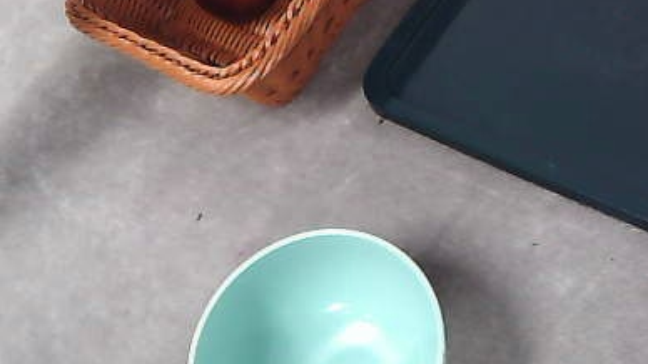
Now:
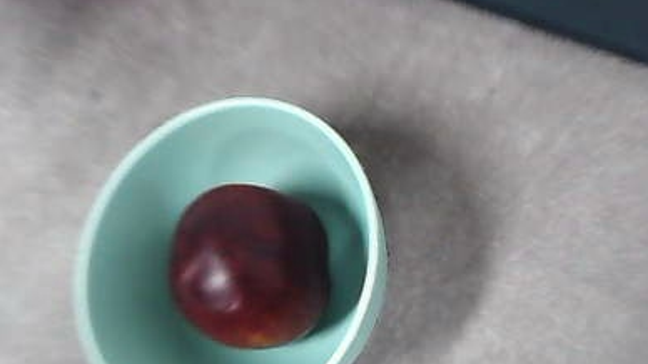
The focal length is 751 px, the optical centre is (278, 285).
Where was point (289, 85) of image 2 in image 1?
[366, 224]
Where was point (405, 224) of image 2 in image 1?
[457, 343]
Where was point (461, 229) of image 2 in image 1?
[504, 351]
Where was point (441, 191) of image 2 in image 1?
[489, 318]
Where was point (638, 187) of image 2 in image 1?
out of view
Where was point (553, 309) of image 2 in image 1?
out of view
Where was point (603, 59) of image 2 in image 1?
[624, 228]
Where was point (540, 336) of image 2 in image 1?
out of view
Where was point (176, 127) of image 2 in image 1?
[279, 247]
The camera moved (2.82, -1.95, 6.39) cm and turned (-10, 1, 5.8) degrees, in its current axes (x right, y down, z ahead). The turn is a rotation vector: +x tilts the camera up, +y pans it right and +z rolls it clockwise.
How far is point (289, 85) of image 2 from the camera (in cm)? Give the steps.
Match in image 1: (366, 224)
Lens distortion: small
With the camera's turn undone = (366, 224) rotated by (10, -1, -5.8) degrees = (342, 81)
Shift in x = 342 - 289 = 53 px
Pixels from centre = 342 - 278 = 64 px
Depth = (focal length × move right - pixels from centre × move ahead) / shift = (751 × 2.82 - 64 × 6.39) / 53 = (2117.82 - 408.96) / 53 = 1708.86 / 53 = 32.2 cm
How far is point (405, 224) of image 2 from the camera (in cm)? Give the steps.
Match in image 1: (457, 343)
Lens distortion: small
With the camera's turn undone = (457, 343) rotated by (10, -1, -5.8) degrees = (442, 194)
Shift in x = 442 - 405 = 37 px
Pixels from centre = 442 - 278 = 164 px
Depth = (focal length × move right - pixels from centre × move ahead) / shift = (751 × 2.82 - 164 × 6.39) / 37 = (2117.82 - 1047.96) / 37 = 1069.86 / 37 = 28.9 cm
